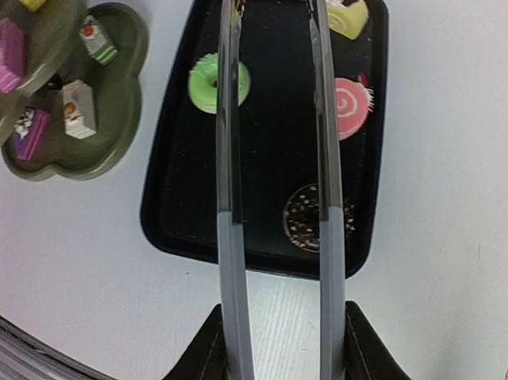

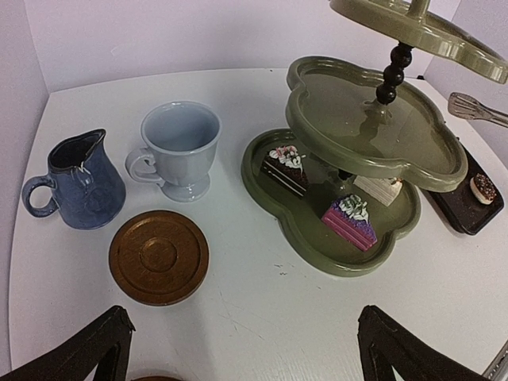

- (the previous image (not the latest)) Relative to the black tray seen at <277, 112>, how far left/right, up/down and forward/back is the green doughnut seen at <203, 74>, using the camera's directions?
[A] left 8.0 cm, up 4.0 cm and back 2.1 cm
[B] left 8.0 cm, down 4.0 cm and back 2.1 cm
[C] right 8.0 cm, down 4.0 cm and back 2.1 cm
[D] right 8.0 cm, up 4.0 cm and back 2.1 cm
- A
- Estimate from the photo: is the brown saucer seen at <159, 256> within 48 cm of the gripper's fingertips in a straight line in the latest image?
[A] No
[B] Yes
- B
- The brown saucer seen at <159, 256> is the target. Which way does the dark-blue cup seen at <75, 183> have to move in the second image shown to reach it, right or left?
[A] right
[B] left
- A
